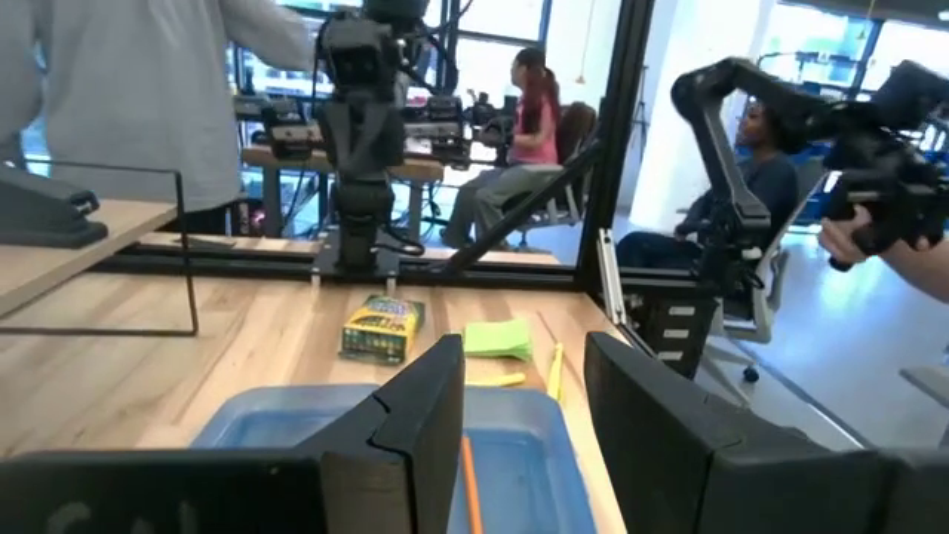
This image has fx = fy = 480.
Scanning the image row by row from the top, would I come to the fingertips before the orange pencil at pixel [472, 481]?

Yes

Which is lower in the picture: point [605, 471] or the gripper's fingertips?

Point [605, 471]

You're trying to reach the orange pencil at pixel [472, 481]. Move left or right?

Left

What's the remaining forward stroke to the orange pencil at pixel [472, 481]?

19.7 cm

